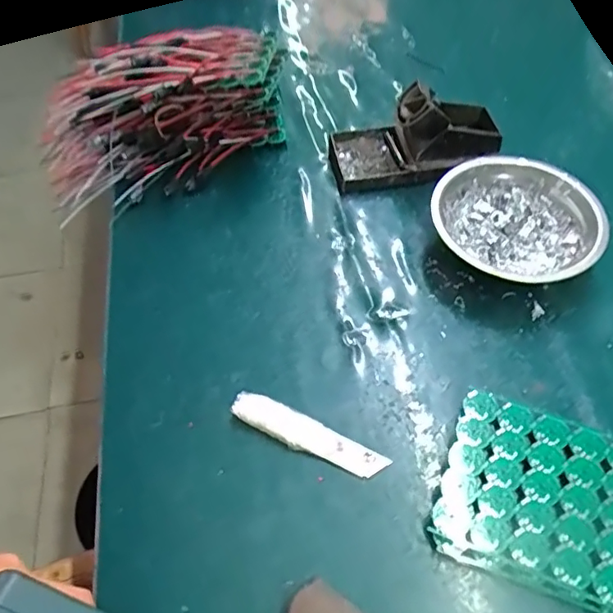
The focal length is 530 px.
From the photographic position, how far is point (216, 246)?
44.5 centimetres

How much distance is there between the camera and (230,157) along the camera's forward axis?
0.50 meters

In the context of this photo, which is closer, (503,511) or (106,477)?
(503,511)

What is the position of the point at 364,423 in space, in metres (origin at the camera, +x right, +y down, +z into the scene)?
(0.039, 0.079, 0.356)

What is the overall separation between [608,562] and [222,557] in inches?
8.50

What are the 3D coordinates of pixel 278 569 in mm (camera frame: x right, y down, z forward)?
(-16, 153, 306)

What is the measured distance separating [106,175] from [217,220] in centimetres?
11.6

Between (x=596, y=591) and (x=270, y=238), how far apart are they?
324mm

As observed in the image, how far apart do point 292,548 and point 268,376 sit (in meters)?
0.11

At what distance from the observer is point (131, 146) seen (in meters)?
0.47

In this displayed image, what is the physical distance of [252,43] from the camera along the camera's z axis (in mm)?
466

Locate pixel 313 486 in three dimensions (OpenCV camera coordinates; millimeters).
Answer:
(4, 113, 331)

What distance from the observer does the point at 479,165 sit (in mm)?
436

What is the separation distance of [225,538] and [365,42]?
20.90 inches

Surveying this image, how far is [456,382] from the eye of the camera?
36.3 cm

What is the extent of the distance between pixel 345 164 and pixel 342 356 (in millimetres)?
193

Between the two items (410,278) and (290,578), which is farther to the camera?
(410,278)

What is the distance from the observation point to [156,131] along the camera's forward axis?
0.45 metres

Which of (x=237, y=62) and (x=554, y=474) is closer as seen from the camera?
(x=554, y=474)

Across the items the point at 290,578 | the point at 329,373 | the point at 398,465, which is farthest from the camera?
the point at 329,373

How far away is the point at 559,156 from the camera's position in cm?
49.8

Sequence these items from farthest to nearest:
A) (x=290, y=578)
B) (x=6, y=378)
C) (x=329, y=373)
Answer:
(x=6, y=378) → (x=329, y=373) → (x=290, y=578)

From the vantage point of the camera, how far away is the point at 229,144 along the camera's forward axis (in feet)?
1.65
